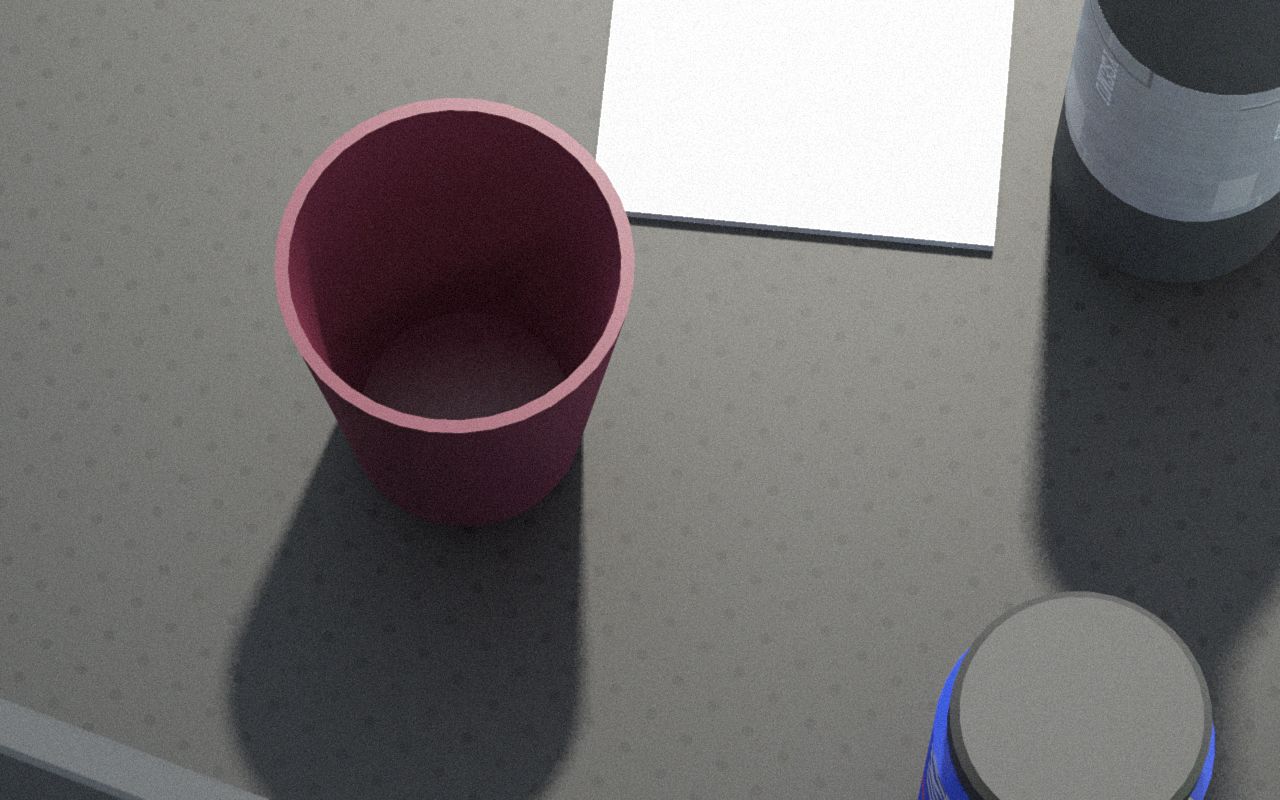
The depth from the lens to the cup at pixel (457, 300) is 4 feet.
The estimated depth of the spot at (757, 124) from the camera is 4 feet.
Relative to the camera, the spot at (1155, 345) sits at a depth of 4 feet.
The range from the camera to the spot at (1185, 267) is 4 feet.
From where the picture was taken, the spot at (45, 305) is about 4 feet away.
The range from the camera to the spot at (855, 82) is 4 feet.
